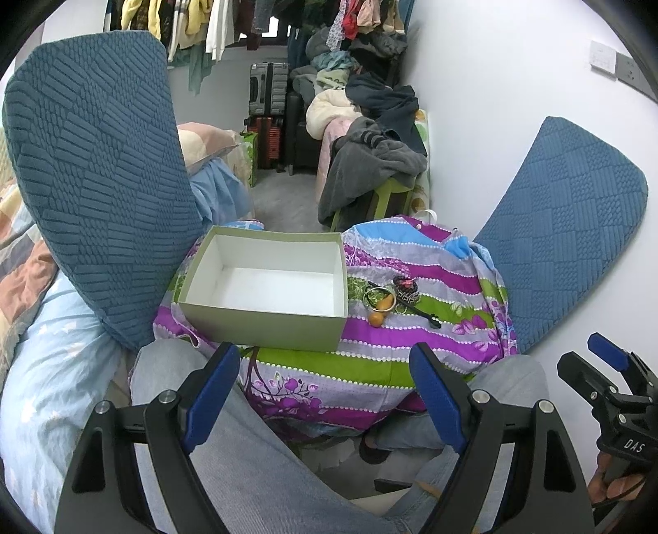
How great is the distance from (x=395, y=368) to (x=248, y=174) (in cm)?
93.3

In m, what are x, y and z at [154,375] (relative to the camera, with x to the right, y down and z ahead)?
(-0.199, 0.118, 0.233)

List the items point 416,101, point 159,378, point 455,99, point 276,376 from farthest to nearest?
point 416,101, point 455,99, point 276,376, point 159,378

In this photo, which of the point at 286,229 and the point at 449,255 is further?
the point at 286,229

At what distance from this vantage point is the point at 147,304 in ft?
1.14

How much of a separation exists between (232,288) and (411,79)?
5.197 ft

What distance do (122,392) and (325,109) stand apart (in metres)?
1.50

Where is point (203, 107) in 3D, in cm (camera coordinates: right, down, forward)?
(-115.0, -161.4, 183.0)

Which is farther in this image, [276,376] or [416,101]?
[416,101]

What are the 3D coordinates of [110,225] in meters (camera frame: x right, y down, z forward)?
(-0.297, -0.070, 0.254)

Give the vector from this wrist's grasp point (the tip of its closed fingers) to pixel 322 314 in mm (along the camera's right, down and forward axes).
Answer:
(-2, 35, 329)

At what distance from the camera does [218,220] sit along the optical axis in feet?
2.05

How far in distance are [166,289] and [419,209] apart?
1.01 metres

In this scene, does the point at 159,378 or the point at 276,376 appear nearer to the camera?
the point at 159,378

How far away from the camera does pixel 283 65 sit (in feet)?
4.03

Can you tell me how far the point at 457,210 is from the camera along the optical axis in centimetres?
85.0

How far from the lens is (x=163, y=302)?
375mm

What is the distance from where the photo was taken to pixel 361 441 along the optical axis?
0.64 meters

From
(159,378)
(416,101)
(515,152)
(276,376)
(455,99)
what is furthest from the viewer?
(416,101)

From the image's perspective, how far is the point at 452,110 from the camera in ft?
2.63

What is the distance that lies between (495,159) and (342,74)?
1169 mm

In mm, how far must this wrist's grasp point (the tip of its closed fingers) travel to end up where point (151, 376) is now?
244

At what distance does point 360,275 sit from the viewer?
0.53 meters

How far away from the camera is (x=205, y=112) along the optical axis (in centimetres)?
187.4

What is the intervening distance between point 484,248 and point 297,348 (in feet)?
1.73

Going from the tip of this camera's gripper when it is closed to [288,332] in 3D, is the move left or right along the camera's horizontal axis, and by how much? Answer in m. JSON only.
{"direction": "left", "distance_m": 0.051}

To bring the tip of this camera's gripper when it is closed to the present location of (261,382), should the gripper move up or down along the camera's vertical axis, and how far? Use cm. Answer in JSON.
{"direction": "down", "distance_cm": 13.0}
